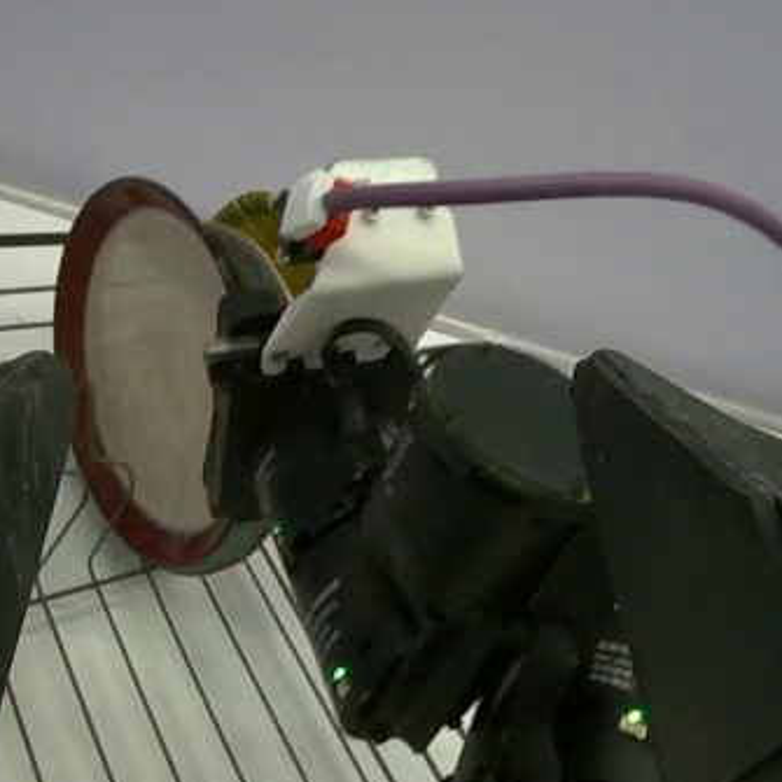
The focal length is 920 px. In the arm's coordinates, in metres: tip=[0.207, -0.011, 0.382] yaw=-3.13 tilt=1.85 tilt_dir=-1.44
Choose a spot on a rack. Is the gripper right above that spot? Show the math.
Rack: pixel (162, 694)
Going straight down, the gripper lands: below the image
Error right in the image: about 0.040 m
Error up in the image: about 0.157 m
Image right, in the arm's axes = (cos(yaw), sin(yaw)) = (cos(-3.13), sin(-3.13)) = (-1.000, -0.012)
Image up, in the arm's axes = (-sin(yaw), cos(yaw)) = (0.012, -1.000)
Move = error right * image right + error up * image up = 0.040 * (-1.000, -0.012) + 0.157 * (0.012, -1.000) = (-0.038, -0.157) m
New position = tip + move = (0.207, -0.011) + (-0.038, -0.157) = (0.169, -0.168) m
Distance to move = sqrt((-0.038)^2 + (-0.157)^2) = 0.162 m
Lined up (within 0.02 m)? 0.162 >= 0.02, so no
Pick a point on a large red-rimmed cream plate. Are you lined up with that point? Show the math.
Large red-rimmed cream plate: pixel (148, 274)
Going straight down, the gripper lands: below the image
Error right in the image: about -0.033 m
Error up in the image: about 0.302 m
Image right, in the arm's axes = (cos(yaw), sin(yaw)) = (cos(-3.13), sin(-3.13)) = (-1.000, -0.012)
Image up, in the arm's axes = (-sin(yaw), cos(yaw)) = (0.012, -1.000)
Move = error right * image right + error up * image up = -0.033 * (-1.000, -0.012) + 0.302 * (0.012, -1.000) = (0.037, -0.302) m
New position = tip + move = (0.207, -0.011) + (0.037, -0.302) = (0.244, -0.313) m
Distance to move = sqrt(0.037^2 + (-0.302)^2) = 0.304 m
Lined up (within 0.02 m)? 0.304 >= 0.02, so no
